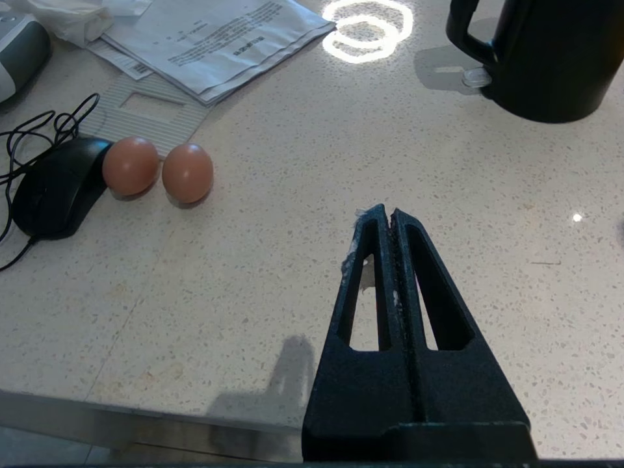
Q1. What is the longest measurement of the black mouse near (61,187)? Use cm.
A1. 10.9 centimeters

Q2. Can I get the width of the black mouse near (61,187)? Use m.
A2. 0.065 meters

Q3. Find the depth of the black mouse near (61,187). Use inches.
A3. 14.9 inches

